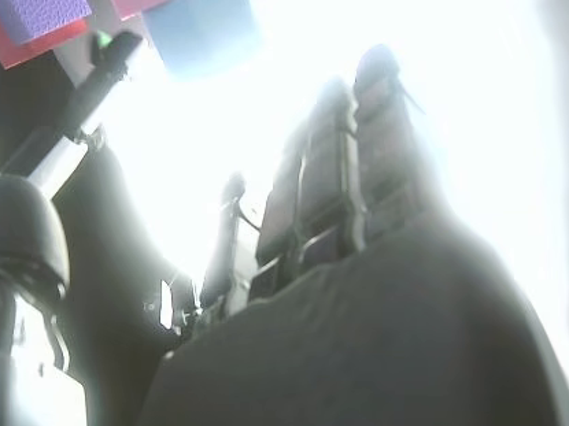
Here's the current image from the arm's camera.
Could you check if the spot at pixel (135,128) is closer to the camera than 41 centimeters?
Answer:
No.
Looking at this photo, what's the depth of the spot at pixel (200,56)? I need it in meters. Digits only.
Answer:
0.285
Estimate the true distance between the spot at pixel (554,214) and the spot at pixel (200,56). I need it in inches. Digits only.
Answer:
15.9
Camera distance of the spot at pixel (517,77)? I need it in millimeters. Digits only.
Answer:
437
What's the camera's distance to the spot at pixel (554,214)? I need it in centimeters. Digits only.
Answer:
48.9
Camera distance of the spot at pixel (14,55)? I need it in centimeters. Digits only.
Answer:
38.4
